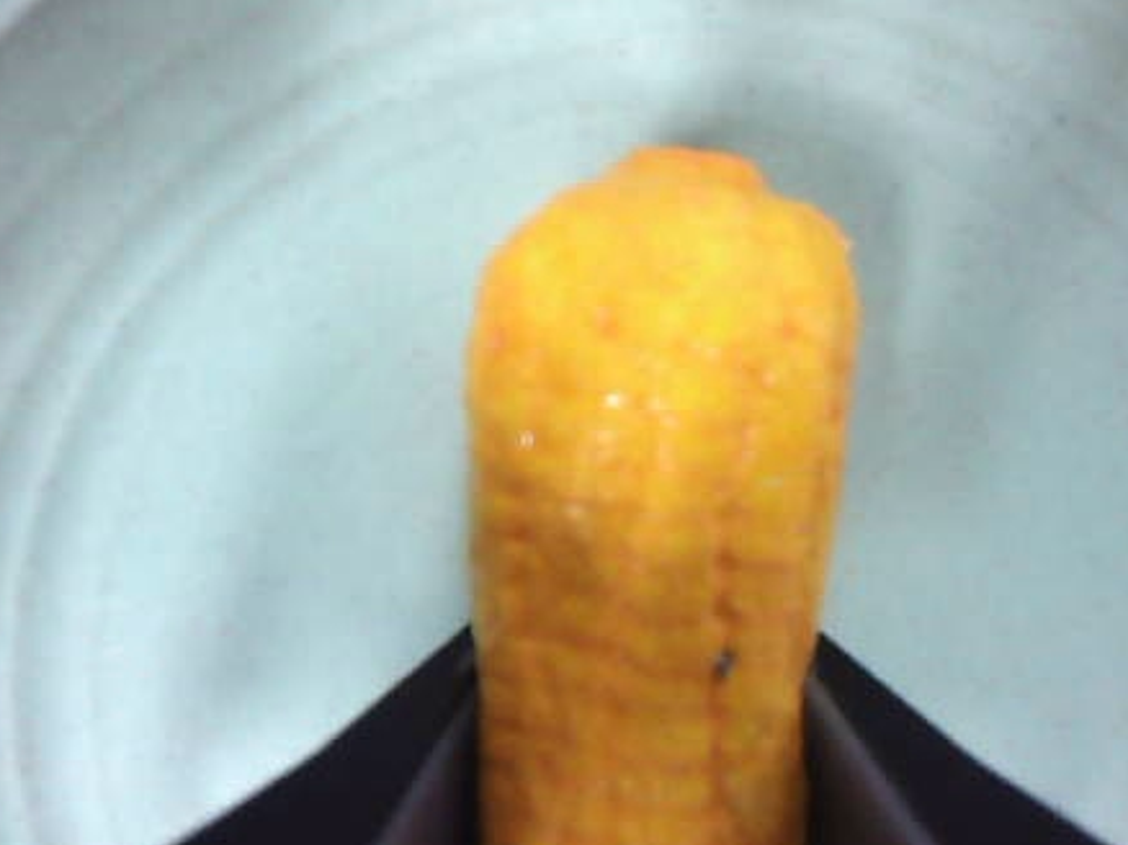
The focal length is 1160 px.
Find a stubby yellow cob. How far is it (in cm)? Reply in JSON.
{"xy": [665, 320], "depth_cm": 10.3}
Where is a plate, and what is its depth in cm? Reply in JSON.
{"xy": [140, 269], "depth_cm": 13.3}
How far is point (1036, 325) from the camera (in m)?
0.138
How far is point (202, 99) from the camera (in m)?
0.128
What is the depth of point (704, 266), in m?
0.104
